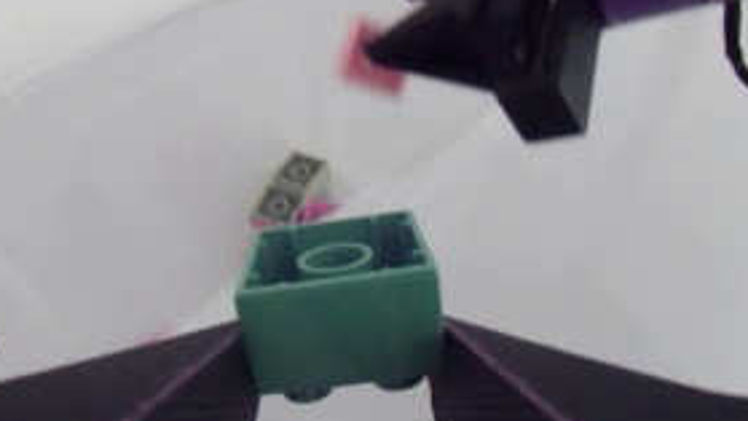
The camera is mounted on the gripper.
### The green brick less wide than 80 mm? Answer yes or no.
yes

